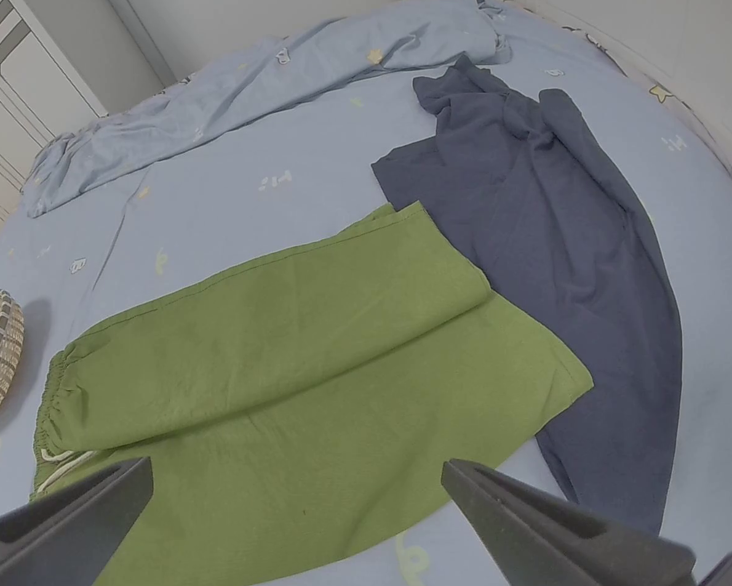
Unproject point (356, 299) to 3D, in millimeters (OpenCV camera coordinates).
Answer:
(-8, 6, 276)

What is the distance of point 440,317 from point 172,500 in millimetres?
265

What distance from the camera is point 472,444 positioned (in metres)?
0.208

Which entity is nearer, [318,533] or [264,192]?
[318,533]

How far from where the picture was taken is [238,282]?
0.320 m

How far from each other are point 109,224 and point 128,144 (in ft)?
0.883

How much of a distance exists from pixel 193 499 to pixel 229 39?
67.78 inches

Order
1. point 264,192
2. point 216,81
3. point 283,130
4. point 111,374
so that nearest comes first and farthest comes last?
point 111,374 → point 264,192 → point 283,130 → point 216,81

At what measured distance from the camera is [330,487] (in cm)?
20.5

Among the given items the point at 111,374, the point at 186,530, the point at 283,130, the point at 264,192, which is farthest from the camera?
the point at 283,130

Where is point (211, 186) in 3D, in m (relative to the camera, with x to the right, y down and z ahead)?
(-0.240, -0.174, 0.458)

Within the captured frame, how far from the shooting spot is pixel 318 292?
28.9 centimetres

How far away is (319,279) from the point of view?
0.299 m

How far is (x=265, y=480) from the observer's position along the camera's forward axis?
0.210m

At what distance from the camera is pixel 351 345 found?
0.816ft

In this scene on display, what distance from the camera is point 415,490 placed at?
0.200m

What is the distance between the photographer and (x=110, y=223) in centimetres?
47.7

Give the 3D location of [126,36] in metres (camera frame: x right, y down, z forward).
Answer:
(-1.012, -1.222, 0.963)

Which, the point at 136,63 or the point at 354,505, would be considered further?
the point at 136,63

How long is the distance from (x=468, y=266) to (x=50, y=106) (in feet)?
5.223

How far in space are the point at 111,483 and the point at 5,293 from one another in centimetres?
59.6

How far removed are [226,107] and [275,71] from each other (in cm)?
12.5

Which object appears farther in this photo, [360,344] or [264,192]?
[264,192]
